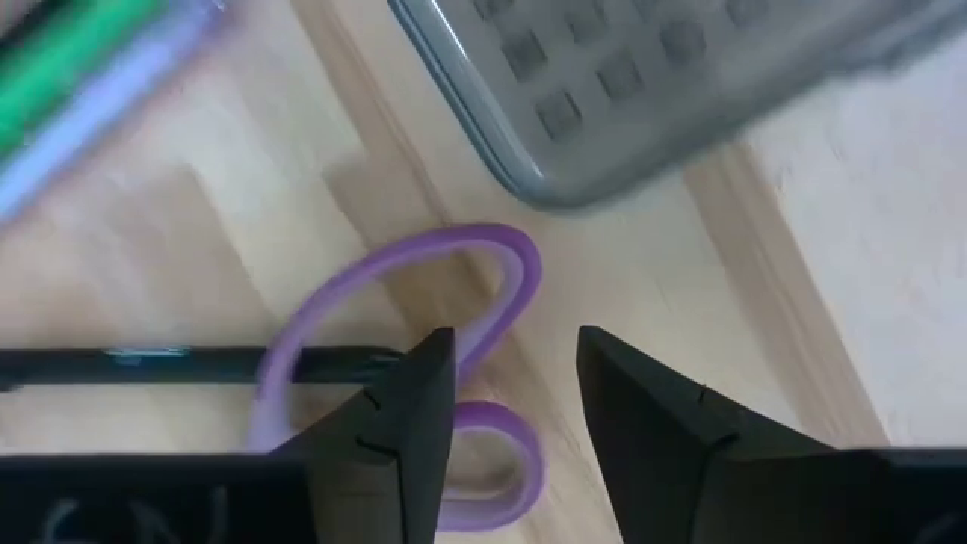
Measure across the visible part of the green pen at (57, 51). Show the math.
True span ≈ 1.6 cm
Endpoints: (37, 30), (83, 78)
Apparent span = √((83 − 37)² + (78 − 30)²) = 66 px
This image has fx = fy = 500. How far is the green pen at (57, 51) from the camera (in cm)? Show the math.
Distance from the camera = focal length × true span / apparent span = 500 × 1.6 / 66 = 12.1 cm
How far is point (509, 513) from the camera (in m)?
0.135
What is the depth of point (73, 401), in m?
0.139
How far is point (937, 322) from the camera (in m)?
0.125
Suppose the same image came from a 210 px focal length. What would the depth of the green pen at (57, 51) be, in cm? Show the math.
Distance from the camera = focal length × true span / apparent span = 210 × 1.6 / 66 = 5.1 cm
